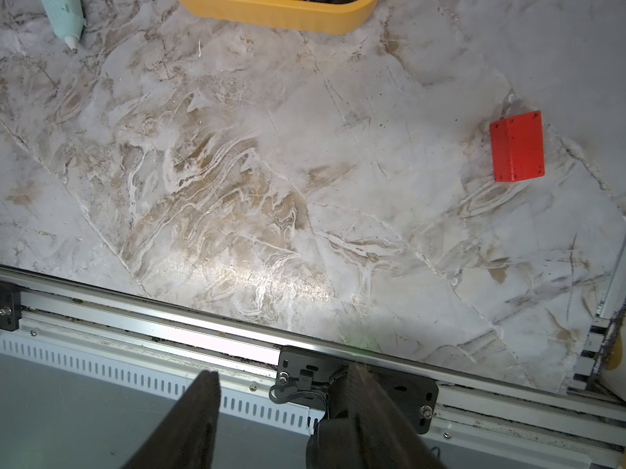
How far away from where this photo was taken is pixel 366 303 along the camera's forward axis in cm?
33.7

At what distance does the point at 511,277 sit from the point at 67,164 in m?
0.573

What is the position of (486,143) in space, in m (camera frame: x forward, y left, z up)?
(0.302, -0.182, 0.091)

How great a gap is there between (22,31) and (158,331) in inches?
16.09

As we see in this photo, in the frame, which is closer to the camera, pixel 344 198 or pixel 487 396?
pixel 344 198

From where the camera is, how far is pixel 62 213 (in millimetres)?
335

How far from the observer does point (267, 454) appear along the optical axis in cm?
38.2

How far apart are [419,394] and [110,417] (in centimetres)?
46.1

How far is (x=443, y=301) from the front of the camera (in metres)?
0.333

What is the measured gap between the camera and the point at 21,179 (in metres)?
0.330

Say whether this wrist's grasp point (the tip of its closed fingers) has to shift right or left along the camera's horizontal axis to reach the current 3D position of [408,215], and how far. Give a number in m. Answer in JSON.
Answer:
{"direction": "right", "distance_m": 0.118}

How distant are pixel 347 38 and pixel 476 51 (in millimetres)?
132

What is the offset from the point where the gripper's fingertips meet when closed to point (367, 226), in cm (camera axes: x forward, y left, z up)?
(22.7, -7.3, 5.9)

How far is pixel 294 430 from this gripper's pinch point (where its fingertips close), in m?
0.344

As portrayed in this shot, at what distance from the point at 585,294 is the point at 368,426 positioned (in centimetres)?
37.5

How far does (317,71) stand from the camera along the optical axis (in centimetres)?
29.6

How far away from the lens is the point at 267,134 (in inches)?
12.16

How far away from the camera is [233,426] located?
377mm

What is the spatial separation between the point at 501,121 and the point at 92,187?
487mm

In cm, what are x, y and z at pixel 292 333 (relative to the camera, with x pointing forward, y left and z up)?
(35.3, 3.0, -12.4)

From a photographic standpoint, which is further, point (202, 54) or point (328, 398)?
point (328, 398)

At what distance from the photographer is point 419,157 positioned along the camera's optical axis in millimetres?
307

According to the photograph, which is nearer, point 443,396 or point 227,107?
point 227,107

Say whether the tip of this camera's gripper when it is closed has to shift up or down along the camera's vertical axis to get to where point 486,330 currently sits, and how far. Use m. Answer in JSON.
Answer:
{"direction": "down", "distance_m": 0.056}

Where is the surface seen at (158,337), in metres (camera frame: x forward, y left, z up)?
(0.359, 0.225, -0.139)
